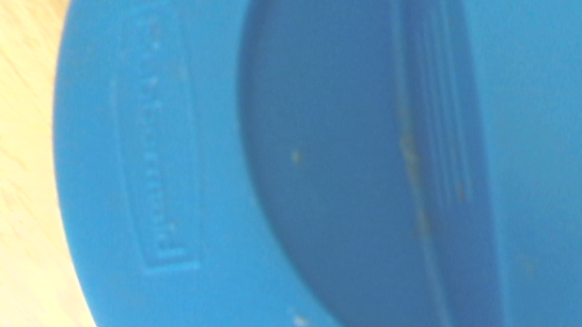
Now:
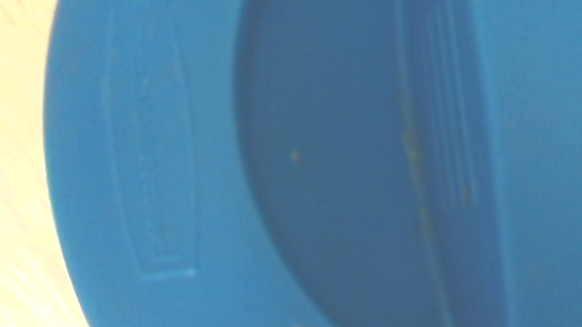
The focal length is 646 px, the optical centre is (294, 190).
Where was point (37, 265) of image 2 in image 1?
out of view
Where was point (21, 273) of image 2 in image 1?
out of view
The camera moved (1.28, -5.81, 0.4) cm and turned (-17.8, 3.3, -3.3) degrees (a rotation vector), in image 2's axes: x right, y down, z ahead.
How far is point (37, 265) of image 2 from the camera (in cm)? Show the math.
Match in image 1: out of view, so can't triangulate
Depth by eye ≈ 42.0 cm
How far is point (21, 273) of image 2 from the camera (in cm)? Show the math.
Match in image 1: out of view, so can't triangulate
Depth by eye ≈ 41.9 cm
